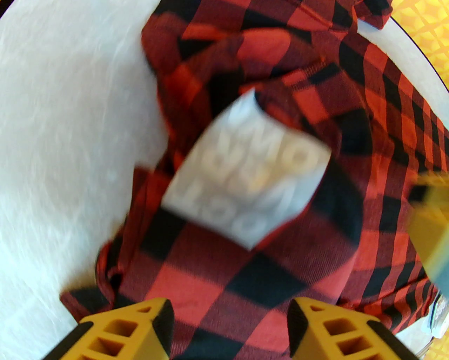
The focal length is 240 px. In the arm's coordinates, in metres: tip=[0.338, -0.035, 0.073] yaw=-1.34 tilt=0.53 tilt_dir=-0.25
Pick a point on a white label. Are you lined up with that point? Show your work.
White label: at (246, 172)
Where the gripper would land: (198, 273)
Gap right in the picture ≈ 0.014 m
Gap up in the picture ≈ 0.051 m
Picture right, in the arm's axes = (cos(yaw), sin(yaw)) = (cos(-1.34), sin(-1.34)) = (0.229, -0.973)
Picture up, in the arm's axes = (-sin(yaw), cos(yaw)) = (0.973, 0.229)
Move = gap right · picture right + gap up · picture up = 0.014 · (0.229, -0.973) + 0.051 · (0.973, 0.229) = (0.053, -0.002) m
New position = tip + move = (0.338, -0.035) + (0.053, -0.002) = (0.391, -0.037) m
Distance to move = √(0.053² + (-0.002)²) = 0.053 m
Lined up (within 0.02 m)? 0.053 ≥ 0.02, so no
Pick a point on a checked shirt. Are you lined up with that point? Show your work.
Checked shirt: at (217, 291)
Where the gripper would land: (198, 273)
Gap right in the picture ≈ 0.011 m
Gap up in the picture ≈ -0.013 m
Picture right, in the arm's axes = (cos(yaw), sin(yaw)) = (cos(-1.34), sin(-1.34)) = (0.229, -0.973)
Picture up, in the arm's axes = (-sin(yaw), cos(yaw)) = (0.973, 0.229)
Move = gap right · picture right + gap up · picture up = 0.011 · (0.229, -0.973) + (-0.013) · (0.973, 0.229) = (-0.010, -0.014) m
New position = tip + move = (0.338, -0.035) + (-0.010, -0.014) = (0.328, -0.049) m
Distance to move = √((-0.010)² + (-0.014)²) = 0.017 m
Lined up (within 0.02 m)? 0.017 < 0.02, so yes
